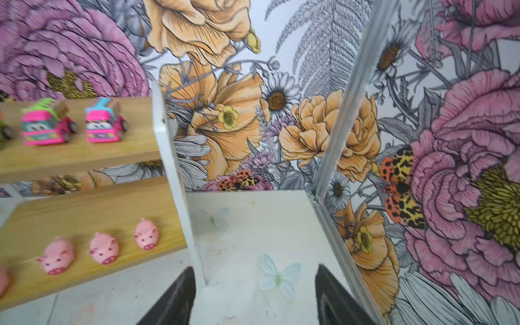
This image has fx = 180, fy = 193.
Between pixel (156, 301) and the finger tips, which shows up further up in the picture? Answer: The finger tips
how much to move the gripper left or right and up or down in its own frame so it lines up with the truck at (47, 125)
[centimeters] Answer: Left 20.6cm, up 4.4cm
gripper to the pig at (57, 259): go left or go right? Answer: Left
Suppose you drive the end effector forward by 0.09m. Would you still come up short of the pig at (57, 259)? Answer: Yes
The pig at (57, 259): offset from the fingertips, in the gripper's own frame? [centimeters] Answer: Left 27.6cm, down 12.9cm, forward 11.8cm
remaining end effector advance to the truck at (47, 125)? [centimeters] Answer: Roughly 12.4cm
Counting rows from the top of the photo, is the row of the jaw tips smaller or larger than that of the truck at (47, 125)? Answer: Larger
